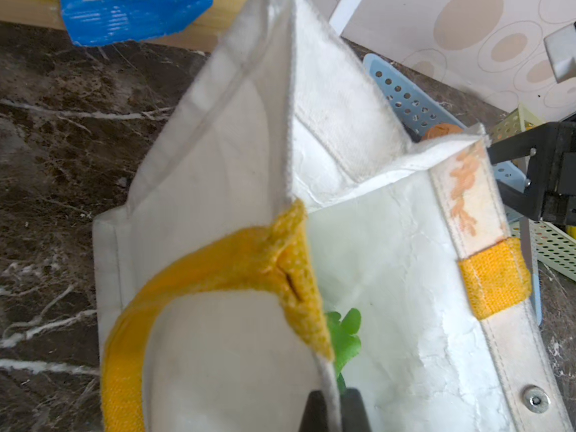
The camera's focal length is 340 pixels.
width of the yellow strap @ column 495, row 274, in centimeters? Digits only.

4

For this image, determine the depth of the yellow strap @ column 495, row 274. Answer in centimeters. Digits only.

21

